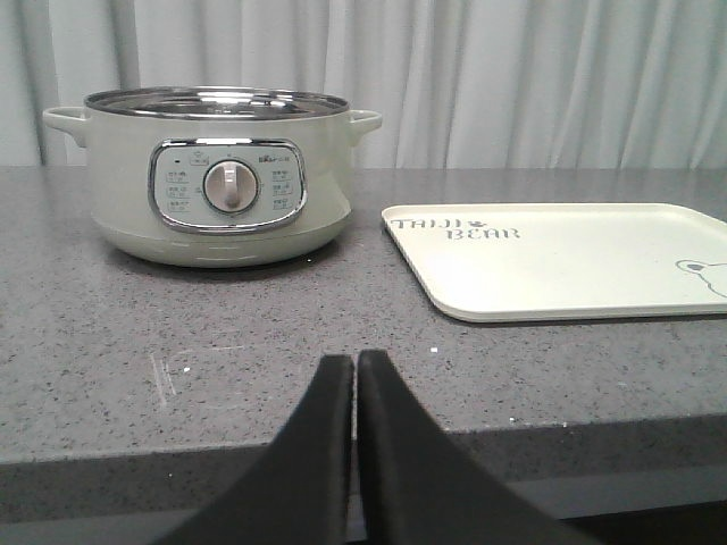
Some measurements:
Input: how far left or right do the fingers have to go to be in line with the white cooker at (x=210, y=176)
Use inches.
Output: 3.9 in left.
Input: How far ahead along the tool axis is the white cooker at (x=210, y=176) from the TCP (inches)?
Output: Approximately 12.4 in.
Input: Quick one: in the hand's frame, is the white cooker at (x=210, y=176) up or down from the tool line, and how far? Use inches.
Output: 1.3 in down.
